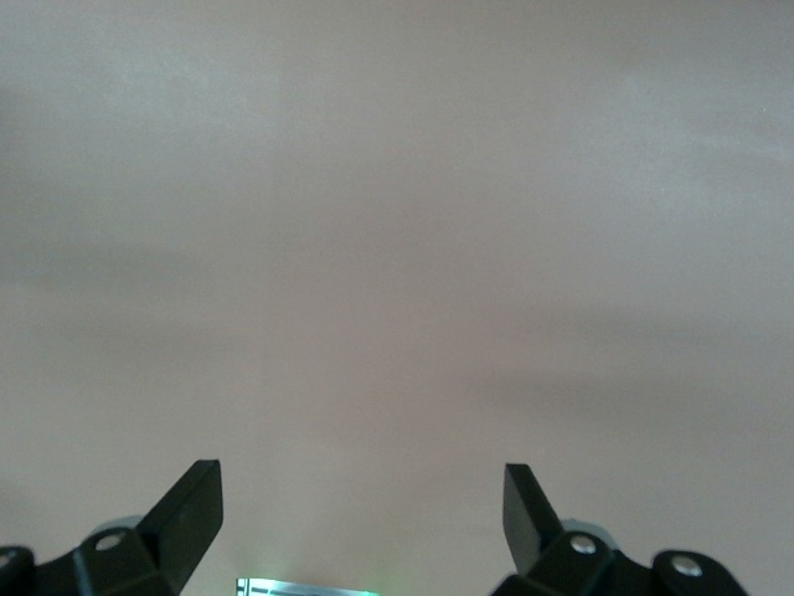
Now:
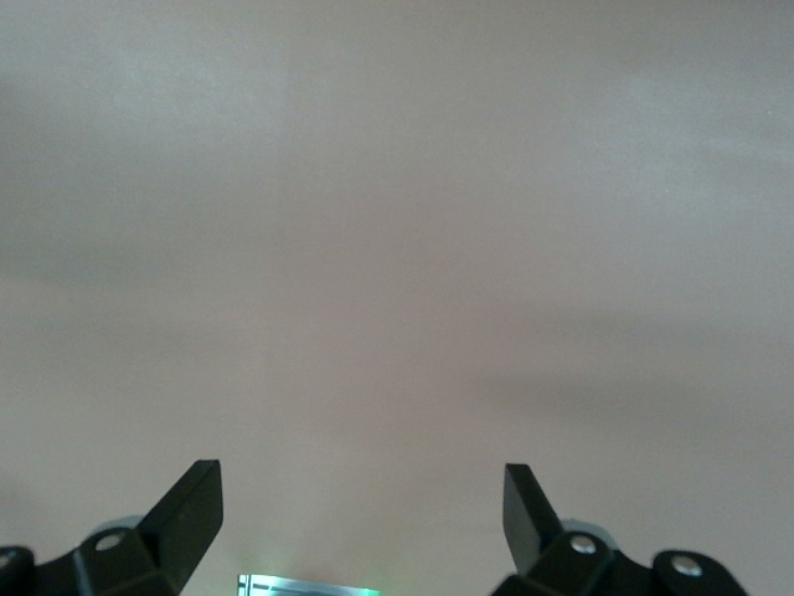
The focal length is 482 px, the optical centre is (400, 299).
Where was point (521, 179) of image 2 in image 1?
[516, 178]
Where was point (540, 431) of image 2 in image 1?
[538, 431]
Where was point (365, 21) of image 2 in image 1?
[358, 22]
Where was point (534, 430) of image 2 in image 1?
[531, 430]
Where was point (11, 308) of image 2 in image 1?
[7, 313]
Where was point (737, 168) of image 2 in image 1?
[733, 165]
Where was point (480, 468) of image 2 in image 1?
[478, 469]
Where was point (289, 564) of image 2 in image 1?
[288, 567]
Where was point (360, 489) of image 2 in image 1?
[358, 491]
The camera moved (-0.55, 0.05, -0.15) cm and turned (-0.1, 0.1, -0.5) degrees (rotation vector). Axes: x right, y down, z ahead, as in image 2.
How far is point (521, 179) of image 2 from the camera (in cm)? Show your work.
Same point in image 1: (516, 178)
Lens distortion: small
Without the rotation = (516, 178) rotated by (0.1, -0.1, 0.5) degrees = (516, 178)
Disparity in x = 516 - 521 = -5 px, too small to triangulate
Depth by eye ≈ 52.8 cm
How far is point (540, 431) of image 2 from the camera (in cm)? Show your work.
Same point in image 1: (538, 431)
Lens distortion: small
Without the rotation = (538, 431) rotated by (0.1, -0.1, 0.5) degrees = (536, 431)
Disparity in x = 536 - 540 = -4 px, too small to triangulate
Depth by eye ≈ 59.7 cm
